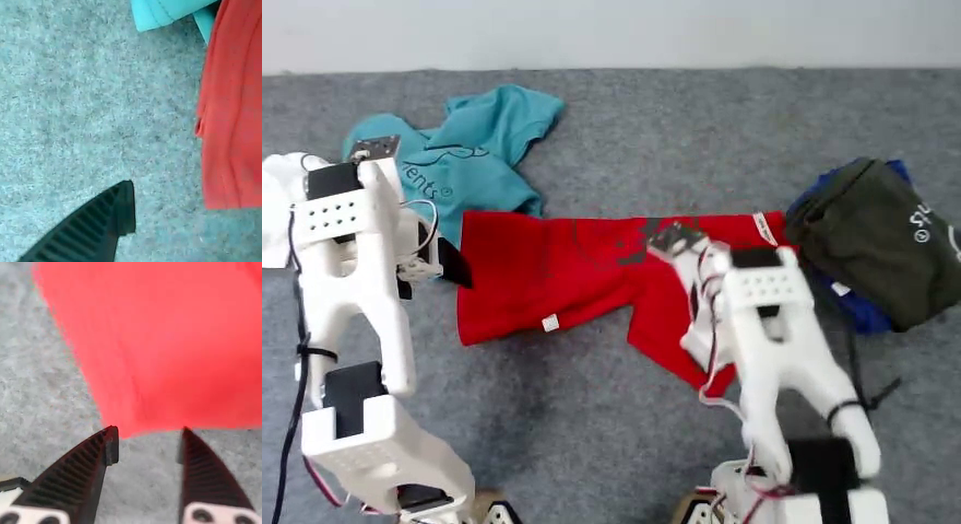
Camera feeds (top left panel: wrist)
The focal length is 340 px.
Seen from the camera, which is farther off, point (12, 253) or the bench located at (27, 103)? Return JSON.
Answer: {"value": "point (12, 253)"}
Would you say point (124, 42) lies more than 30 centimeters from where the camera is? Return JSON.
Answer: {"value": false}
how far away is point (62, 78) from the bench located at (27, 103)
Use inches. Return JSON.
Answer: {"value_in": 0.9}
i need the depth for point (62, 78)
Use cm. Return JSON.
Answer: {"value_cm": 17.8}
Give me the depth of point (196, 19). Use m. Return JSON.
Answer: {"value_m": 0.151}
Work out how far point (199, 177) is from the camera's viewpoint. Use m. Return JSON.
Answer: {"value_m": 0.202}
